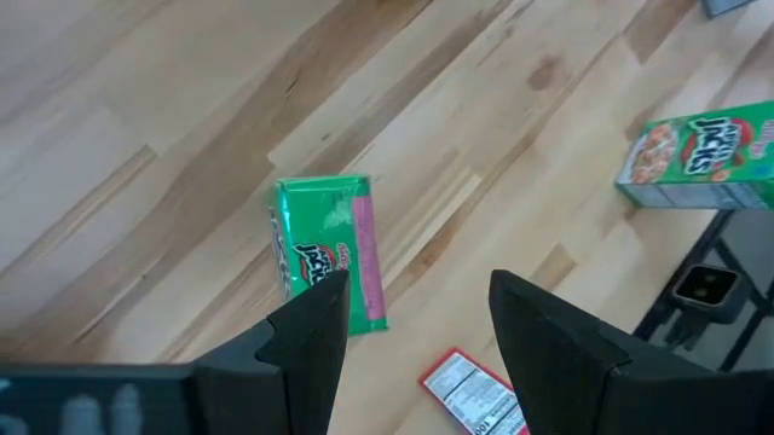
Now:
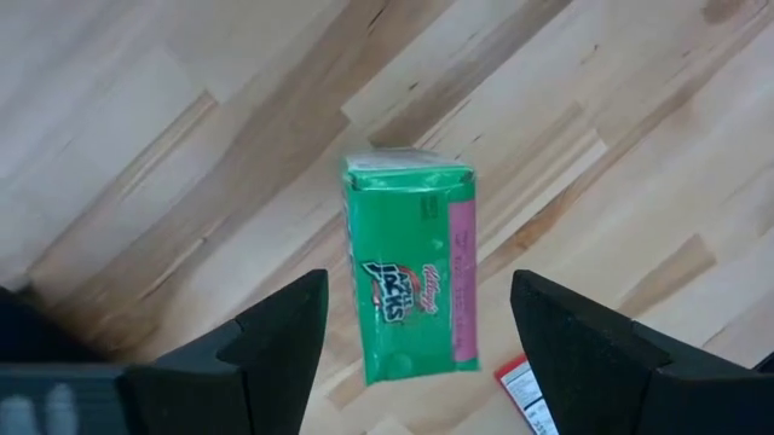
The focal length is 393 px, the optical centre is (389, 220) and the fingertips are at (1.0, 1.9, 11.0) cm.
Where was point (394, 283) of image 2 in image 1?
[317, 258]
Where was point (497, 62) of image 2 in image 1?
[390, 117]
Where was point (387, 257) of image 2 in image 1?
[310, 239]
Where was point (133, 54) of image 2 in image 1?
[76, 115]
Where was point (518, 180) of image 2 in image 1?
[416, 208]
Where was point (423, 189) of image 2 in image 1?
[333, 188]
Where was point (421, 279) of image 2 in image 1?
[336, 254]
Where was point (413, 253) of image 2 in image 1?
[328, 235]
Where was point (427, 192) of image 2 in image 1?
[336, 190]
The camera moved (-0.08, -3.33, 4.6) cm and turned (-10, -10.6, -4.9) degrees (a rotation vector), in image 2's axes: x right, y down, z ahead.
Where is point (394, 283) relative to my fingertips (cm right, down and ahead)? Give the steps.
Same point in image 1: (317, 258)
Lens distortion: small
With the camera's turn undone = (317, 258) rotated by (10, 10.6, 4.9) degrees = (391, 186)
Shift in y = 186 - 283 = -97 px
Pixels from centre = 186 - 220 = -34 px
Depth = (focal length * move down - pixels from centre * move ahead) / shift = (393 * (-3.33) - (-34) * 4.6) / (-97) = (-1308.69 - (-156.4)) / (-97) = -1152.29 / (-97) = 11.9 cm
Right of the camera = (x - centre x) * depth / focal length = (394 - 389) * 11.9 / 393 = 0.2 cm
Down from the camera = (y - centre y) * depth / focal length = (283 - 220) * 11.9 / 393 = 1.9 cm
Offset = (right, down, depth) - fingertips = (0.2, 1.9, 11.9) - (1.0, 1.9, 11.0) = (-0.8, 0.0, 0.9) cm
Between the fingers? maybe
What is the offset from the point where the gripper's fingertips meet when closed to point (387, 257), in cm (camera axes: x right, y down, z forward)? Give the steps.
Same point in image 1: (310, 239)
Lens distortion: small
With the camera's turn undone = (310, 239) rotated by (10, 10.6, 4.9) degrees = (385, 167)
Shift in y = 167 - 257 = -90 px
Pixels from centre = 167 - 220 = -53 px
Depth = (focal length * move down - pixels from centre * move ahead) / shift = (393 * (-3.33) - (-53) * 4.6) / (-90) = (-1308.69 - (-243.8)) / (-90) = -1064.89 / (-90) = 11.8 cm
Right of the camera = (x - centre x) * depth / focal length = (387 - 389) * 11.8 / 393 = -0.1 cm
Down from the camera = (y - centre y) * depth / focal length = (257 - 220) * 11.8 / 393 = 1.1 cm
Offset = (right, down, depth) - fingertips = (-0.1, 1.1, 11.8) - (1.0, 1.9, 11.0) = (-1.1, -0.8, 0.8) cm
Between the fingers? maybe
